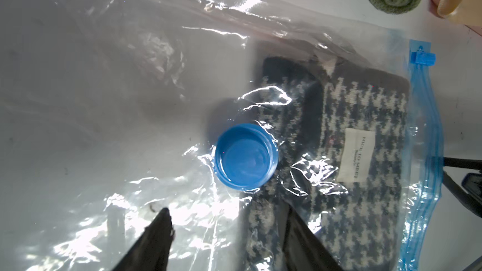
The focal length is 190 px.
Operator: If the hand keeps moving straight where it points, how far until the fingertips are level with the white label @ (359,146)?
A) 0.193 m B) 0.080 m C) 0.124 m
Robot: B
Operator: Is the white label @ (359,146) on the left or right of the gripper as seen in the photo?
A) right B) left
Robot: A
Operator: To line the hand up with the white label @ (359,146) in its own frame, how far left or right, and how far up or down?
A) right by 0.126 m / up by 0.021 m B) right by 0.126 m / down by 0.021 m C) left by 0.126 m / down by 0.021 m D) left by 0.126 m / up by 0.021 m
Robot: B
